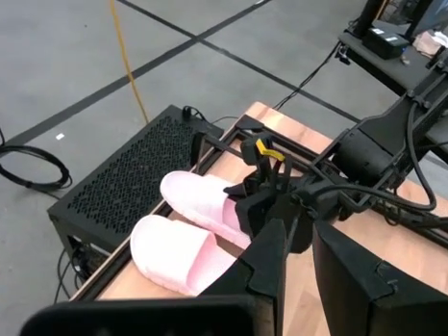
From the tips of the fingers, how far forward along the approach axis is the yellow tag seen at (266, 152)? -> 31.3 centimetres along the approach axis.
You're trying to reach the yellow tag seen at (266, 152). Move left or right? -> left
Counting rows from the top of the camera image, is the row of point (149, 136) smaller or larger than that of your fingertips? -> The row number is smaller for point (149, 136).
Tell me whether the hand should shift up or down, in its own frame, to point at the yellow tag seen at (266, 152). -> Move the gripper down.
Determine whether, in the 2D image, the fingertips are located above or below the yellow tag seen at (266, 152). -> The fingertips appear below the yellow tag seen at (266, 152) in the 2D image.
